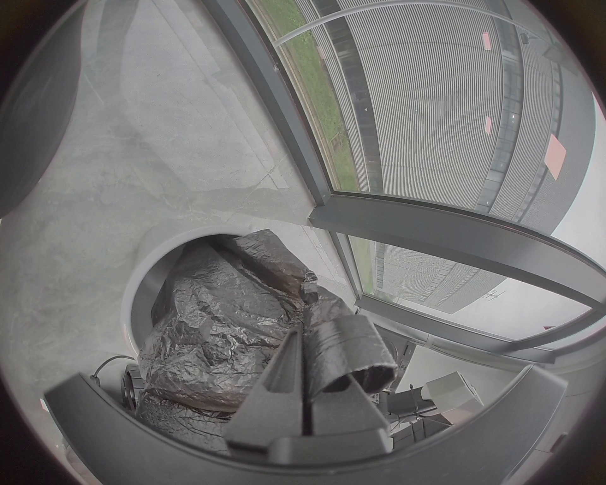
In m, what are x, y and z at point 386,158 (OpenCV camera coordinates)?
(0.265, -0.268, 0.450)

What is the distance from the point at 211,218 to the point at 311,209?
1.352 feet

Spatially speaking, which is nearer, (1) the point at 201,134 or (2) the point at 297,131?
(1) the point at 201,134

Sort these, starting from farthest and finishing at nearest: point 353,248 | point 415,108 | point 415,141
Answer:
point 353,248
point 415,141
point 415,108

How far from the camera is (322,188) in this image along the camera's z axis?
25.06 inches

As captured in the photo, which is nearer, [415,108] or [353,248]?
[415,108]

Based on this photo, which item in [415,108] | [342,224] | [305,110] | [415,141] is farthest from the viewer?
[342,224]

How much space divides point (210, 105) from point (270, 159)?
0.227 m

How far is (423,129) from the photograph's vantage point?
31.4 cm

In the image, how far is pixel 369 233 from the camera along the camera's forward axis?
550 mm

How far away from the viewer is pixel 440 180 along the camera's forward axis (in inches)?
15.78

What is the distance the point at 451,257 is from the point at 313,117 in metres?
0.622

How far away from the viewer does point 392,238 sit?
0.506 m

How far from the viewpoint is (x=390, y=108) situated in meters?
0.316

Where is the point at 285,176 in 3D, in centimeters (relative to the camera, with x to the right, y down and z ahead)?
(-5.7, -22.6, 52.6)

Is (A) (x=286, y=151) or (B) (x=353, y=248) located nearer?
(A) (x=286, y=151)

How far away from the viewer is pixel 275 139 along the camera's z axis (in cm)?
45.1

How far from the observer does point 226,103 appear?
301 millimetres

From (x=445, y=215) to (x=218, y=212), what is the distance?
0.694 m

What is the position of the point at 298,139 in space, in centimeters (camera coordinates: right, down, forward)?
(-1.3, -33.0, 46.9)

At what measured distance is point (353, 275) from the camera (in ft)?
4.165

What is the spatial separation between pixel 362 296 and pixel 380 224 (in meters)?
1.491

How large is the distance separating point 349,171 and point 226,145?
43.1cm
